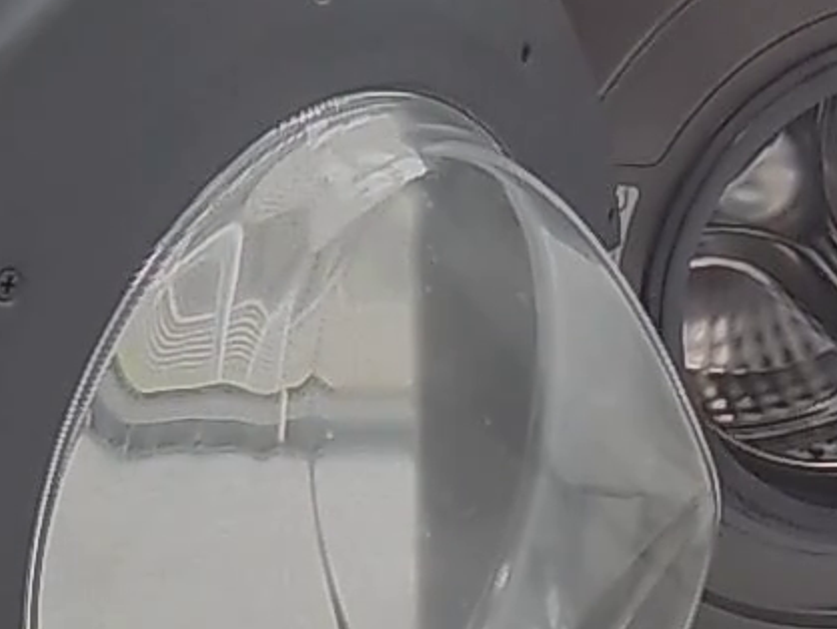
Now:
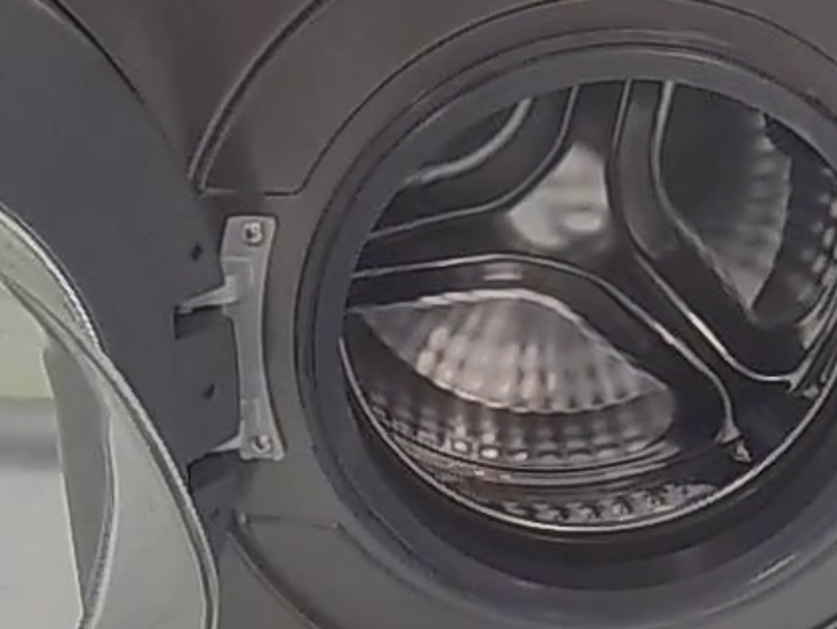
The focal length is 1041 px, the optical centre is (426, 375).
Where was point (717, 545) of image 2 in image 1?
out of view
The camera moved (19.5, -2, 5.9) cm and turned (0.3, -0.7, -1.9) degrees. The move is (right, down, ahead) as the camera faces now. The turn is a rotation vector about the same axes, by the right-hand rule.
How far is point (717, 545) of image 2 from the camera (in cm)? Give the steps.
In image 1: out of view, so can't triangulate
Depth ~ 57.7 cm
